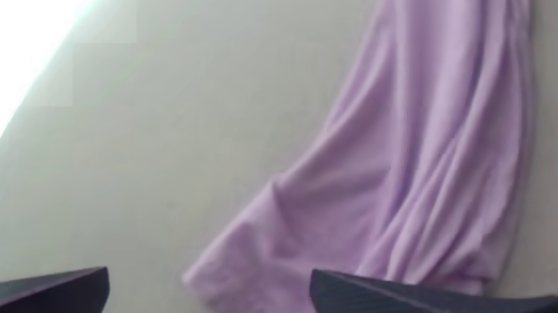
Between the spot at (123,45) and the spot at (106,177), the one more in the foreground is the spot at (106,177).
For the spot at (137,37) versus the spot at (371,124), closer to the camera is the spot at (371,124).
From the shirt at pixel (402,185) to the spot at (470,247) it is 59 millimetres.
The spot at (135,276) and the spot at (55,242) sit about 84 millimetres from each other.
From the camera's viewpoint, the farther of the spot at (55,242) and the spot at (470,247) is the spot at (55,242).
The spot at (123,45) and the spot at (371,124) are 227 millimetres apart.
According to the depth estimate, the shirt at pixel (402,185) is 204 millimetres from the camera.
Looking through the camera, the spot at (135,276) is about 206 millimetres away.
